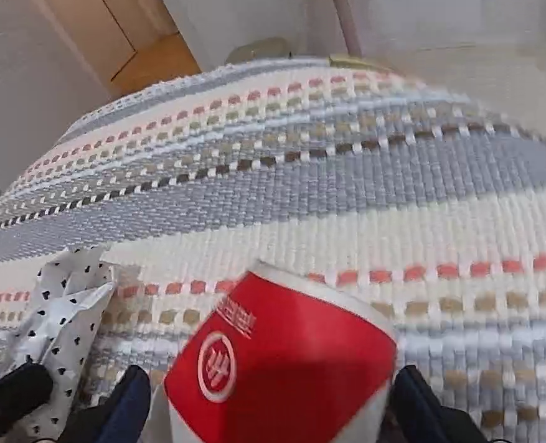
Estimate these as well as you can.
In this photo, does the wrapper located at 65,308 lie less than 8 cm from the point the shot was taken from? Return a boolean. false
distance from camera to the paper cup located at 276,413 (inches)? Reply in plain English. In this image, the depth of the paper cup located at 276,413 is roughly 3.4 in.
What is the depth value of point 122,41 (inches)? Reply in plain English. In camera coordinates, point 122,41 has a depth of 109.6 in.
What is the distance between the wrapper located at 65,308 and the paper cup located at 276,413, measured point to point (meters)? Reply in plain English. The distance separating the wrapper located at 65,308 and the paper cup located at 276,413 is roughly 0.107 m.
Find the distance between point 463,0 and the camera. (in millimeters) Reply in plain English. From where the picture was taken, point 463,0 is about 1292 mm away.
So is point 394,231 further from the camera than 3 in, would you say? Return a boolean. true
